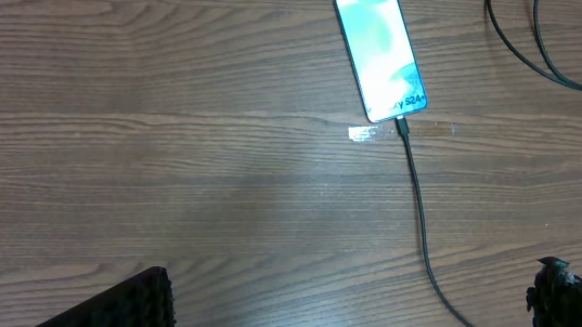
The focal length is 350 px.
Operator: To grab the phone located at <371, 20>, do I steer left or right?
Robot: right
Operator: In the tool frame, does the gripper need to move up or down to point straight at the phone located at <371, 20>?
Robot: up
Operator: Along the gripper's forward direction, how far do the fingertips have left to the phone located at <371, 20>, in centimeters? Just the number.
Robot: 37.5
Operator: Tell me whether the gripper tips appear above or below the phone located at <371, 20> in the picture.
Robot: below
